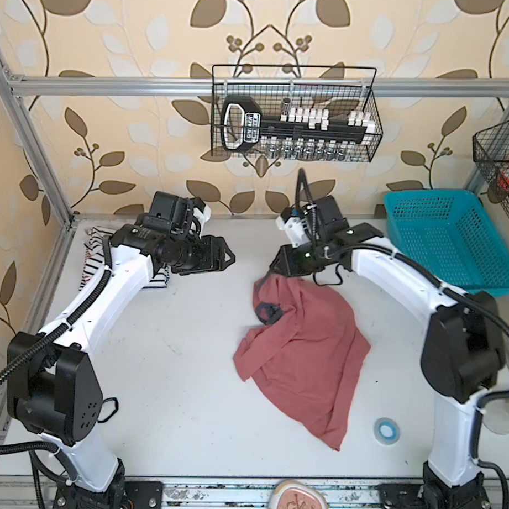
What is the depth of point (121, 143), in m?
1.07
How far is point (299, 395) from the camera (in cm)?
89.2
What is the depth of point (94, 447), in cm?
58.7
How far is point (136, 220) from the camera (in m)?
0.67
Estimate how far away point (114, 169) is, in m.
1.13
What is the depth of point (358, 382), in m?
0.90
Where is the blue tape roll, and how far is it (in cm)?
(386, 429), 84.3 cm
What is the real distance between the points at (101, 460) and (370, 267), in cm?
51.2
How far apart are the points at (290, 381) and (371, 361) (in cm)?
19.6
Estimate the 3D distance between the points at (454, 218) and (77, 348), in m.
1.11
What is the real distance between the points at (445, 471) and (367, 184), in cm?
76.9
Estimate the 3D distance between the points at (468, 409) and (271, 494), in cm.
40.2
